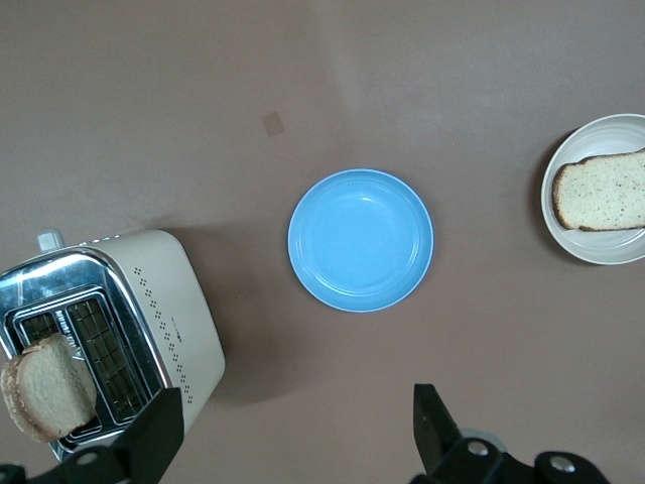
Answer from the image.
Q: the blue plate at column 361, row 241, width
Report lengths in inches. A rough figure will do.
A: Around 8 in across.
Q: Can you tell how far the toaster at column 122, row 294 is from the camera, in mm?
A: Somewhere near 393 mm.
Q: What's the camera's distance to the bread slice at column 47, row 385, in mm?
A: Somewhere near 387 mm.
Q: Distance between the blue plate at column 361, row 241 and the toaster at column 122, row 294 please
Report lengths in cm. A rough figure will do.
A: Straight line: 31 cm.
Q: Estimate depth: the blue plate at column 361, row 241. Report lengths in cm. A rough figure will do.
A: Somewhere near 55 cm.
